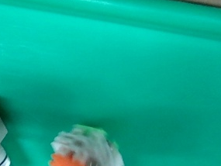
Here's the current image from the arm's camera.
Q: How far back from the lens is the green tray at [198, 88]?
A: 19.6 cm
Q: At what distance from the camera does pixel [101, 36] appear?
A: 18.9 cm
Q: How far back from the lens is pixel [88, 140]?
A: 19.6 cm
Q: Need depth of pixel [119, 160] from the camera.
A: 21.5 cm
